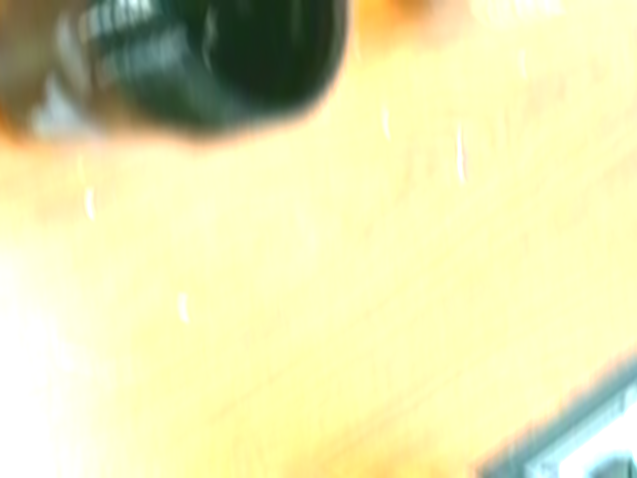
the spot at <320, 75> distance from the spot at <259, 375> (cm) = 18
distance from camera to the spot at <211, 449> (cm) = 44
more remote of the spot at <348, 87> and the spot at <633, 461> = spot at <633, 461>
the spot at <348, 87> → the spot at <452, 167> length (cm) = 9
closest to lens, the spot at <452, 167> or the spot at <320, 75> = spot at <320, 75>
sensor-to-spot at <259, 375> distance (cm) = 46
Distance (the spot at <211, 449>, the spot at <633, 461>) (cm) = 35
